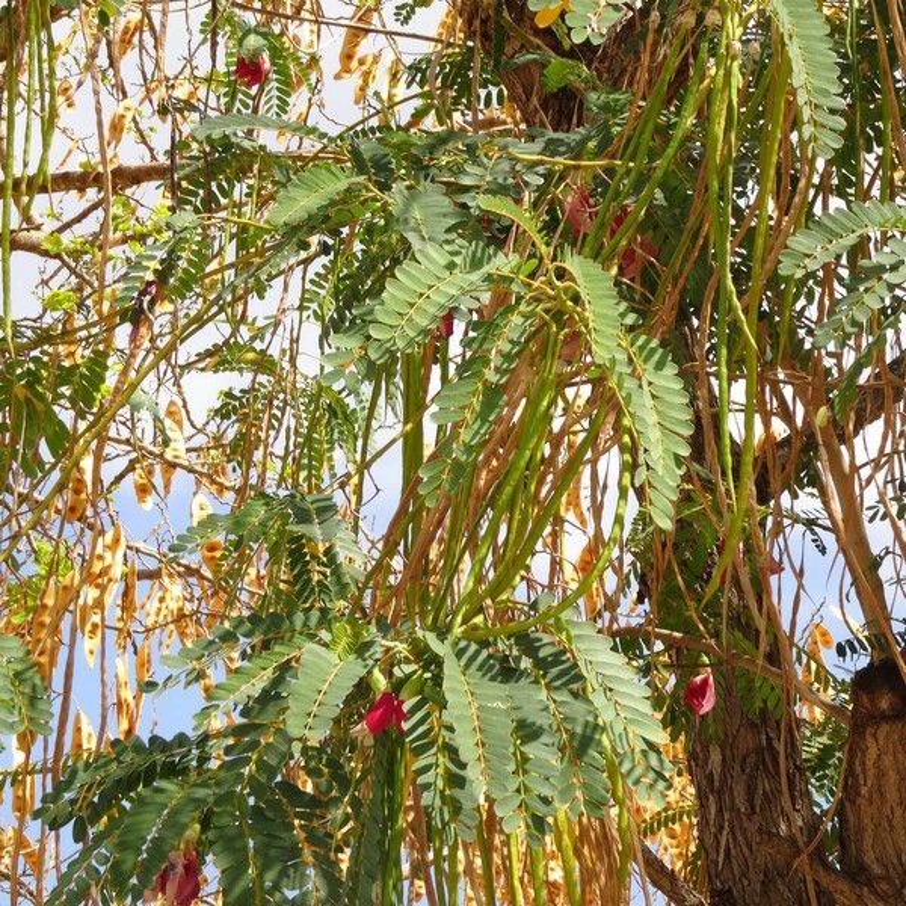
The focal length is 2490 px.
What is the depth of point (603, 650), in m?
2.13
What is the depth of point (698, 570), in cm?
291.0
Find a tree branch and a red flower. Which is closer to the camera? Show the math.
Tree branch: at (94, 178), depth: about 348.8 cm
Red flower: at (177, 881), depth: about 207.3 cm
Compare the depths: 207.3 < 348.8
Closer: red flower
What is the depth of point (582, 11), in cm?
205.7
